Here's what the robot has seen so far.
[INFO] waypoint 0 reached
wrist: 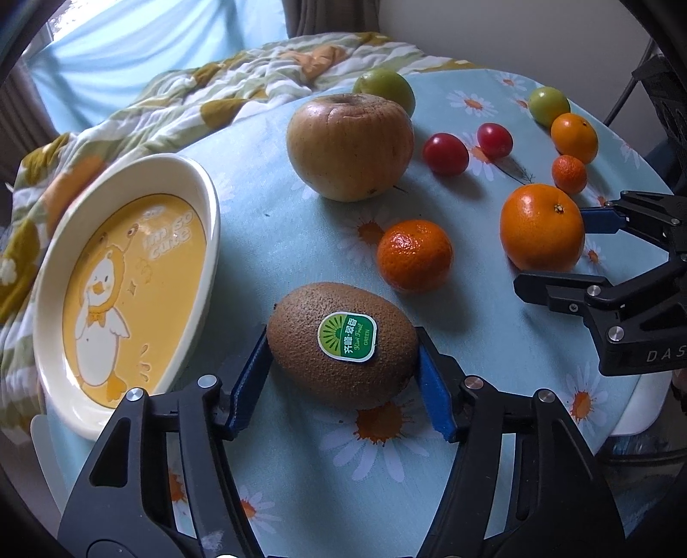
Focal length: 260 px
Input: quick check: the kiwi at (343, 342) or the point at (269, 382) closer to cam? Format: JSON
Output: {"value": "kiwi at (343, 342)"}
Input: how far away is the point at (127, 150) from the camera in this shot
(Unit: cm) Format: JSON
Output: {"value_cm": 51.4}
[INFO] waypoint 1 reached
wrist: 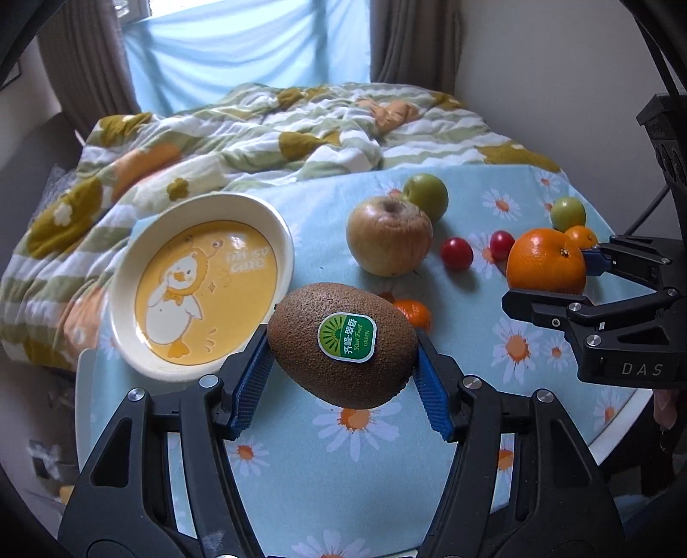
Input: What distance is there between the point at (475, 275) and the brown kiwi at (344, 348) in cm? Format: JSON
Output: {"value_cm": 20.1}
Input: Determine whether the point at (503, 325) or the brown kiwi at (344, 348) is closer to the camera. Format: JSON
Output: {"value": "brown kiwi at (344, 348)"}
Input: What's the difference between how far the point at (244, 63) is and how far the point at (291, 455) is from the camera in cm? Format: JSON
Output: {"value_cm": 87.0}
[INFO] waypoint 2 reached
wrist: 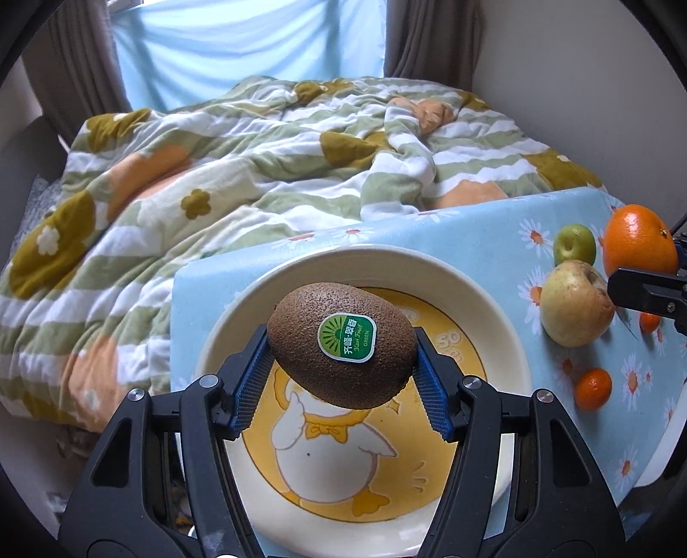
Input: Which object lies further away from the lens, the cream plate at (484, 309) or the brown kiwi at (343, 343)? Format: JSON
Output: {"value": "cream plate"}
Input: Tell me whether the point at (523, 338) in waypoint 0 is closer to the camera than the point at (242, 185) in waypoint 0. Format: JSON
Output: {"value": true}
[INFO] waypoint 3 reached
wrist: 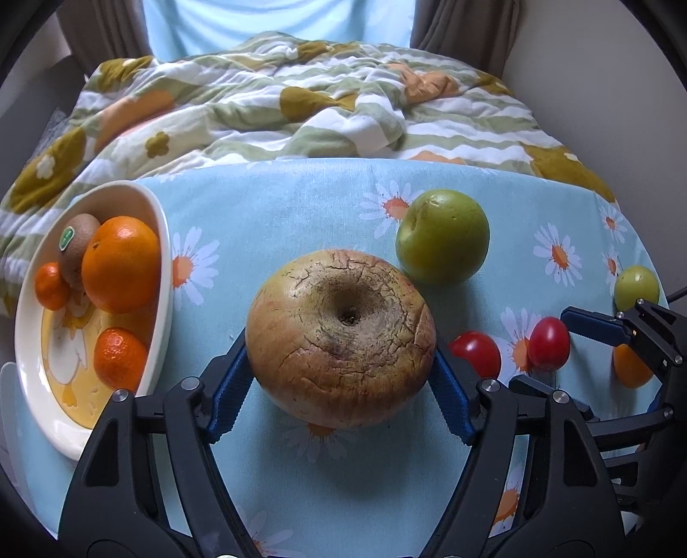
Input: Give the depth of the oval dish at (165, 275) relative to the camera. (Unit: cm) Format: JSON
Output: {"value_cm": 11.0}
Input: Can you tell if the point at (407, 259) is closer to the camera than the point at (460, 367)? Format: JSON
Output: {"value": false}
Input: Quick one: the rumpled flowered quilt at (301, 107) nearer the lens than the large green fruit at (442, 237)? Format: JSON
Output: {"value": false}
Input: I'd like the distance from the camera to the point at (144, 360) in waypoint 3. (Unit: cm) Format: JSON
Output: {"value_cm": 10.1}
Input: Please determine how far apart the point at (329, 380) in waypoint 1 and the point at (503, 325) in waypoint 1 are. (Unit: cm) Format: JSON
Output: {"value_cm": 19.5}
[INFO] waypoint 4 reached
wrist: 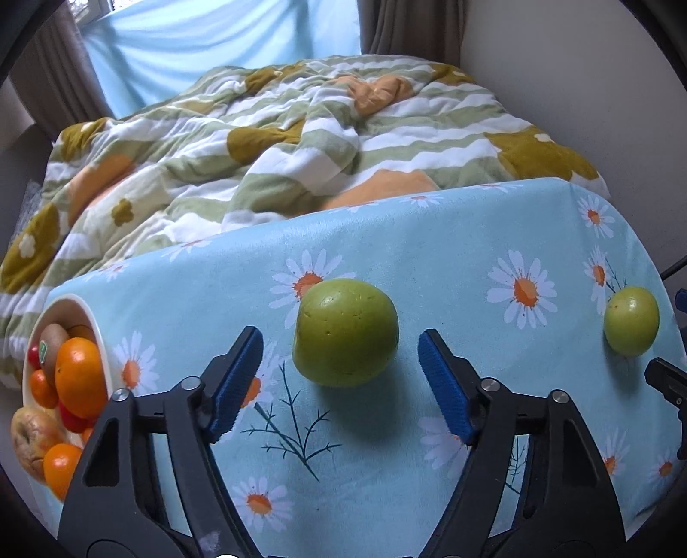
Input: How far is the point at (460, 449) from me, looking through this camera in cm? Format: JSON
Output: {"value_cm": 10.8}
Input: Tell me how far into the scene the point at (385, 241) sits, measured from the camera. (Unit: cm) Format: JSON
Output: {"value_cm": 17.7}
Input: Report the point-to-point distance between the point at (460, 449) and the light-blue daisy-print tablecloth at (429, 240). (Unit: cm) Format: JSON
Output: {"value_cm": 13.6}
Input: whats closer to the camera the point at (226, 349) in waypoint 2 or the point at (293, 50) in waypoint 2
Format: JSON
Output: {"value": "point at (226, 349) in waypoint 2"}
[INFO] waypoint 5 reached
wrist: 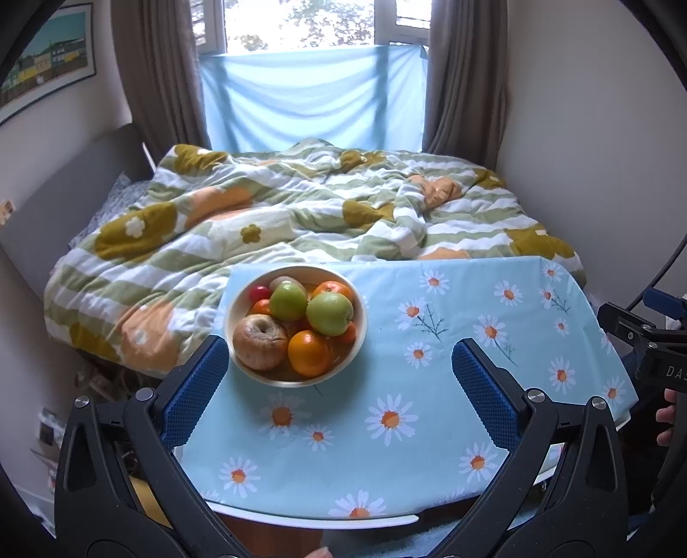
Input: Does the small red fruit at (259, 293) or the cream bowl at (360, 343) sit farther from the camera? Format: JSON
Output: {"value": "small red fruit"}
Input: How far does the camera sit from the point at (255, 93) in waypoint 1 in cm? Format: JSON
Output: {"value_cm": 92.5}
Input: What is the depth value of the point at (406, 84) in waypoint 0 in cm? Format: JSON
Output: {"value_cm": 16.9}
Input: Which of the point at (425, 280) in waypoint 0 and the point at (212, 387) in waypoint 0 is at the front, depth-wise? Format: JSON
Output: {"value": "point at (212, 387) in waypoint 0"}
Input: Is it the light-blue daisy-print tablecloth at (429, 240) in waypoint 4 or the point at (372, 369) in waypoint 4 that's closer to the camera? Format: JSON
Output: {"value": "point at (372, 369) in waypoint 4"}
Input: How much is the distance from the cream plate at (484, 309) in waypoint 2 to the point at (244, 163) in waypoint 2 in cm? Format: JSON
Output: {"value_cm": 52.7}
